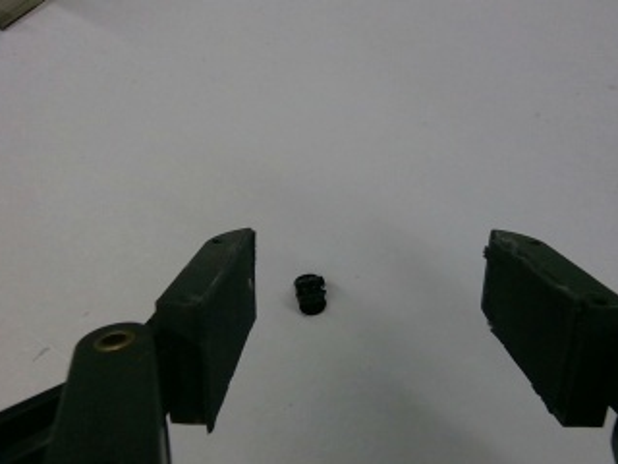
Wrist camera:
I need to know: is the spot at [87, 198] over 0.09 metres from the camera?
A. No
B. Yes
B
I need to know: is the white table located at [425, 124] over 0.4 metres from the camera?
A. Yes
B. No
B
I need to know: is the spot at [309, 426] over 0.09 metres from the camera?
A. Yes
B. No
A
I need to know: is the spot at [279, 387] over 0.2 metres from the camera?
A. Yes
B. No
B
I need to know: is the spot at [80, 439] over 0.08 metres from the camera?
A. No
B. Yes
A
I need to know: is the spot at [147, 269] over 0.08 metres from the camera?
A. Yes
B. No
A
